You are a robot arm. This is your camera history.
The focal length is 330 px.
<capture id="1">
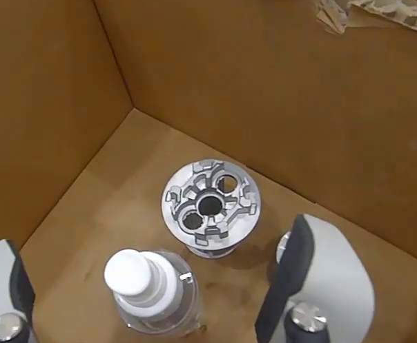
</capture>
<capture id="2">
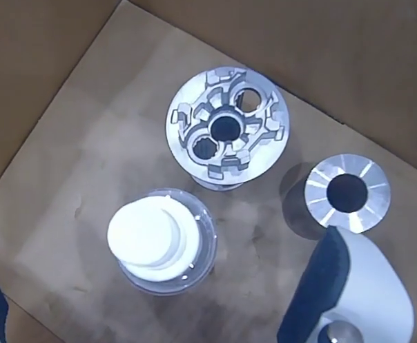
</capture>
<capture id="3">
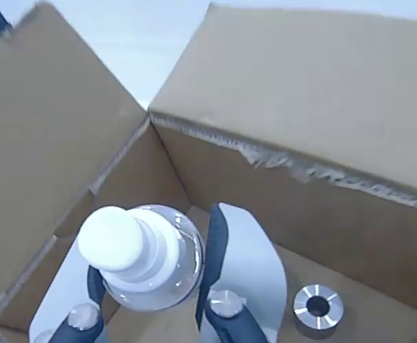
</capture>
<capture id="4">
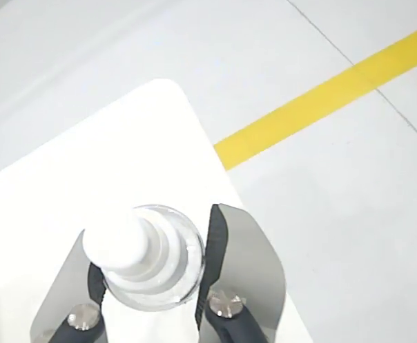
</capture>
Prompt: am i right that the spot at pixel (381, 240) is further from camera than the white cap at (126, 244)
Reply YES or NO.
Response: YES.

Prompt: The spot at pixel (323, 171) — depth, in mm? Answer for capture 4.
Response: 896 mm or so.

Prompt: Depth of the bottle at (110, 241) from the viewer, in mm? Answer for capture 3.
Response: 84 mm from the camera.

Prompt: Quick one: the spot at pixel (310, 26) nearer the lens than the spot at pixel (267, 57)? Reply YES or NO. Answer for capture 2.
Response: YES.

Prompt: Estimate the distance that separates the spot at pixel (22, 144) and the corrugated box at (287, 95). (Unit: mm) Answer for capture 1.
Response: approx 170 mm

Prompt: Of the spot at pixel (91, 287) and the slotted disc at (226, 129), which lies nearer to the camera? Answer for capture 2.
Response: Going with the slotted disc at (226, 129).

